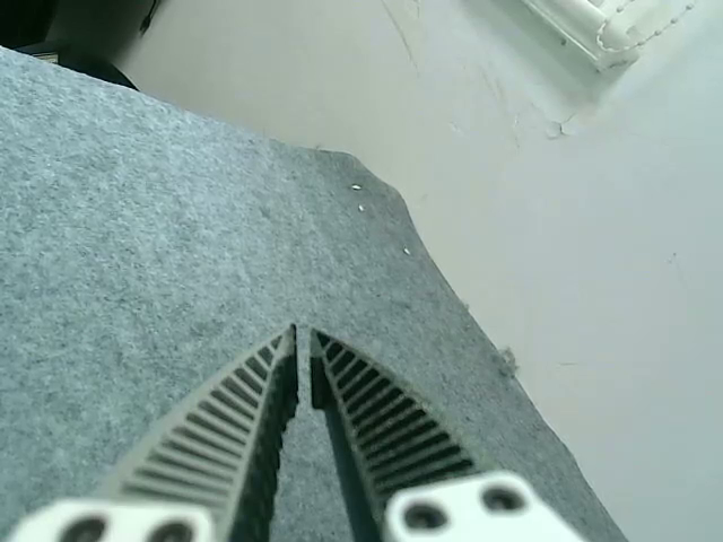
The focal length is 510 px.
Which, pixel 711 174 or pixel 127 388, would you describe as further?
pixel 711 174

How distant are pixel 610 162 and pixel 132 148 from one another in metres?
0.495

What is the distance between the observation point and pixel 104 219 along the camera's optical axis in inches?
10.31

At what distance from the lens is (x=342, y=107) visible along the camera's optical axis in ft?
2.662

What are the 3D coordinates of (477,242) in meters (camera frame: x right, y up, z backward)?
(0.150, 0.044, -0.647)

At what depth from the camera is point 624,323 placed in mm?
535

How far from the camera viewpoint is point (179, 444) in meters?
0.090

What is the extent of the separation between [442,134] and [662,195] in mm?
283

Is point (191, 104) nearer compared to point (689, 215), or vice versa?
point (689, 215)

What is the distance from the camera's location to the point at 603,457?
0.530 m

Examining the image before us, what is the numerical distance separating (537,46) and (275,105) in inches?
17.98

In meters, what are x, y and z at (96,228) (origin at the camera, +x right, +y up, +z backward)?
(-0.131, 0.024, -0.255)

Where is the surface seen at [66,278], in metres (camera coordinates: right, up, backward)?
(-0.130, -0.001, -0.227)

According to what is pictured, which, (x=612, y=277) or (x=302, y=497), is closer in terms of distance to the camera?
(x=302, y=497)

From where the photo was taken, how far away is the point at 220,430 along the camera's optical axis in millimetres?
94

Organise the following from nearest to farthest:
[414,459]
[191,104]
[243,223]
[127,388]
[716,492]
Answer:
[414,459]
[127,388]
[243,223]
[716,492]
[191,104]

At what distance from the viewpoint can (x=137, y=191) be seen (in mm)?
289

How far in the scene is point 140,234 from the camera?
0.891ft

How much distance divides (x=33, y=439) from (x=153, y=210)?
0.144m

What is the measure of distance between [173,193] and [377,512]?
0.888ft

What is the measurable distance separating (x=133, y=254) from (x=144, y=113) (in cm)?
12.7

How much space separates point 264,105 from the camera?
0.919 m

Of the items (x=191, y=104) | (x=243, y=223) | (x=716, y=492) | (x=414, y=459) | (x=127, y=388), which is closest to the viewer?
(x=414, y=459)
